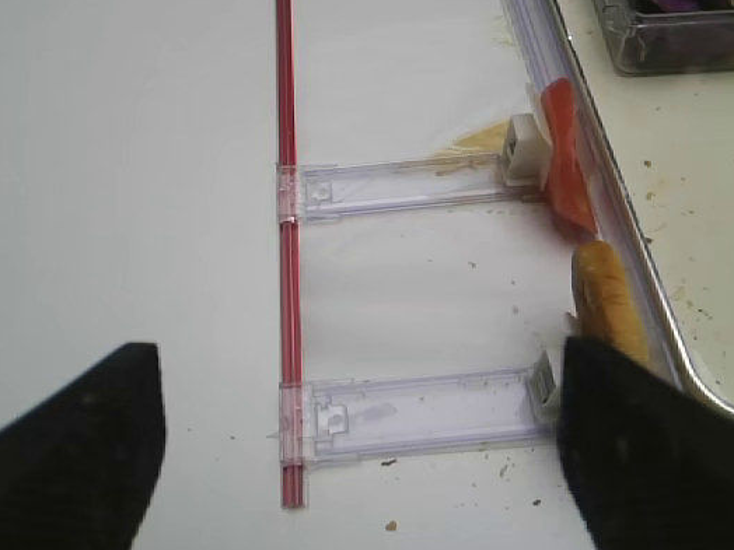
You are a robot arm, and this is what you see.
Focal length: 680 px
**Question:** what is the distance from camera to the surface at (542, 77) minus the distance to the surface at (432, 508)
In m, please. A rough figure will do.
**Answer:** 0.13 metres

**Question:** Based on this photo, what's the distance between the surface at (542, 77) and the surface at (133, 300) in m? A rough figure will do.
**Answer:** 0.29 metres

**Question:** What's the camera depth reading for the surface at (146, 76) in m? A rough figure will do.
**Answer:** 0.46 metres

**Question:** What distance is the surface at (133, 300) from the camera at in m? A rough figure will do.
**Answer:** 0.37 metres

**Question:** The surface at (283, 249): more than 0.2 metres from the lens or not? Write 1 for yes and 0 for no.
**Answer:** 1

